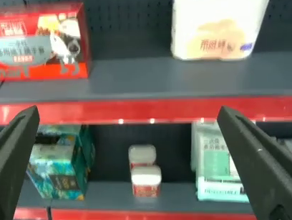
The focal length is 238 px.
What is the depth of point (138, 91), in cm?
41.9
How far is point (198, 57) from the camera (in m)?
0.478
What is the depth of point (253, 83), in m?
0.399
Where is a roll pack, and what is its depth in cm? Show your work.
Location: (219, 26)
Edges: (171, 25), (261, 25)
Size in the image = 261 - 171 = 90 px
Real size ≈ 15.7 cm
Depth = focal length · real size / size in the image = 238 · 15.7 / 90 = 41.5 cm
